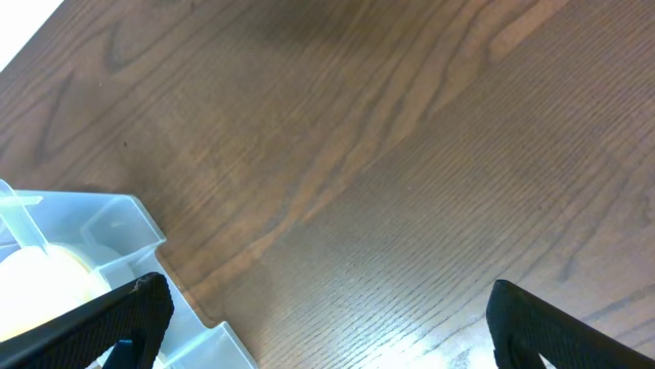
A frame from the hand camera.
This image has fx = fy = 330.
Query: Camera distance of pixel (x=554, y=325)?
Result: 6.8cm
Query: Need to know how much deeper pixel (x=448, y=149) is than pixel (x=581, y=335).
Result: 22.8cm
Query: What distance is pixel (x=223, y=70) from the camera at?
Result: 32.6cm
